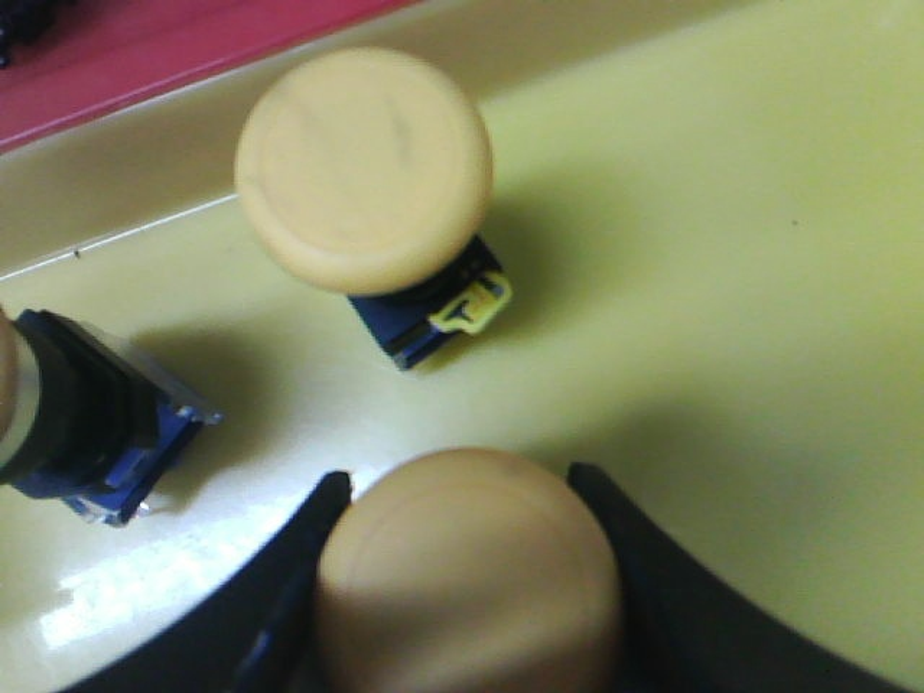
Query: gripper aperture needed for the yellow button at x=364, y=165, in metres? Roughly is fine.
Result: 0.04
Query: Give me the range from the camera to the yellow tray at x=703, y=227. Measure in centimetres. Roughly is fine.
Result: 17
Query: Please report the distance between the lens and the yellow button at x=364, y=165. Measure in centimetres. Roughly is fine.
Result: 10
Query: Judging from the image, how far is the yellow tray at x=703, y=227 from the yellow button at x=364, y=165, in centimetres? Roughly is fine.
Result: 10
